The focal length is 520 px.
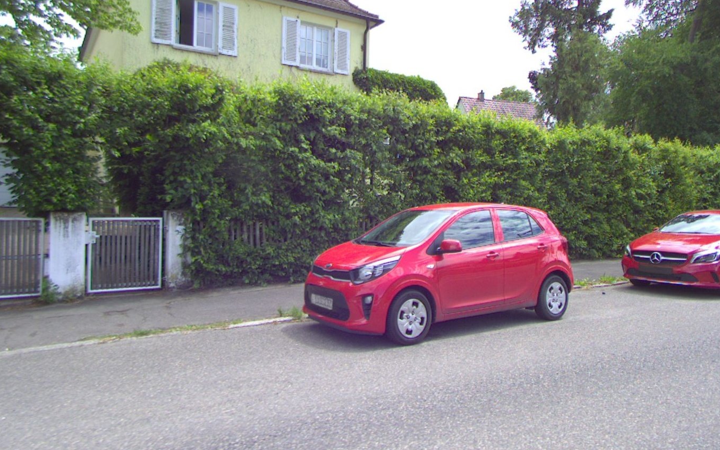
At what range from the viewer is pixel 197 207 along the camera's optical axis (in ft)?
27.5

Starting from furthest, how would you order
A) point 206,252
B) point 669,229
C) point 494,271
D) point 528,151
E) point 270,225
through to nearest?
1. point 528,151
2. point 669,229
3. point 270,225
4. point 206,252
5. point 494,271

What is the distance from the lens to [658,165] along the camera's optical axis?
14863 mm

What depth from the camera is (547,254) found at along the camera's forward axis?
6872mm

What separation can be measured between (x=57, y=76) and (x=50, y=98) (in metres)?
0.55

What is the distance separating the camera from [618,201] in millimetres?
13898

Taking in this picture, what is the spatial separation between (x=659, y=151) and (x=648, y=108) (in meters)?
16.0

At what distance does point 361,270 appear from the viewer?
18.8 feet

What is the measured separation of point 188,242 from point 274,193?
65.1 inches

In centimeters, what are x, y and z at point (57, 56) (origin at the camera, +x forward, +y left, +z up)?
(743, 442, 235)

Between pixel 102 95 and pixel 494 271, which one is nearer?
pixel 494 271

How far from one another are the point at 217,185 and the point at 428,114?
460 cm

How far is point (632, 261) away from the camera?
9.56 metres

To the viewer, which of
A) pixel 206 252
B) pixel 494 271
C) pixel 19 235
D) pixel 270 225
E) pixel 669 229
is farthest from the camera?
pixel 669 229

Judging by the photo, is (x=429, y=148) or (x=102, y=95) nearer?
(x=102, y=95)

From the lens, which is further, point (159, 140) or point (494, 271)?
point (159, 140)

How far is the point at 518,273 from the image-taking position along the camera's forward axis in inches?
260

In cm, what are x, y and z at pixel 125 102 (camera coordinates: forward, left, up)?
(754, 345, 172)

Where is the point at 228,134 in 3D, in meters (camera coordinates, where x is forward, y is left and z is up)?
(8.46, 2.15, 1.42)

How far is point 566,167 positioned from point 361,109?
6746 mm

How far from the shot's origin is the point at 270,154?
9839 millimetres

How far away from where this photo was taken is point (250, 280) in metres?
8.76

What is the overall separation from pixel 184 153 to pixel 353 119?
10.1 feet
